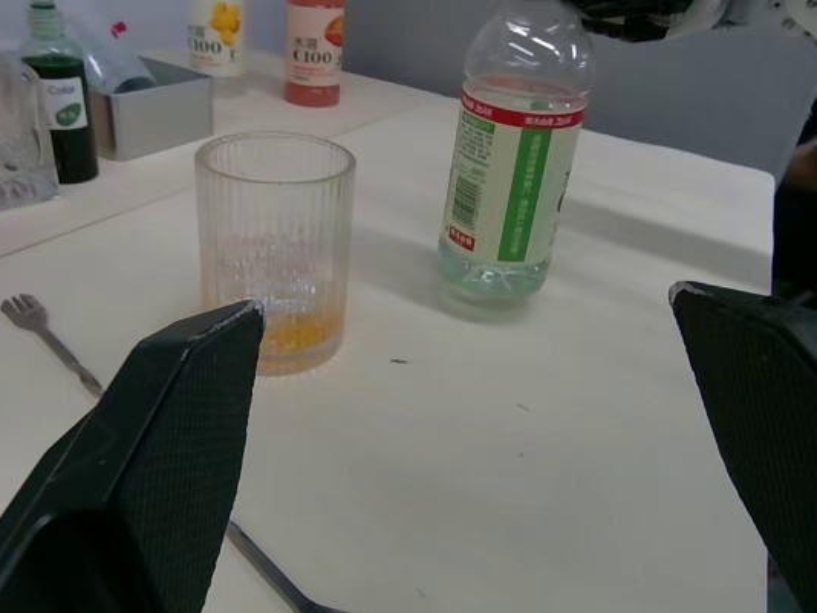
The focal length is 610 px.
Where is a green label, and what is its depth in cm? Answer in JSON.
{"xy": [533, 145], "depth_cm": 29.3}
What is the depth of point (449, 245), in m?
0.336
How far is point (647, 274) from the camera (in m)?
0.407
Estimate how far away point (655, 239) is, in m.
0.463
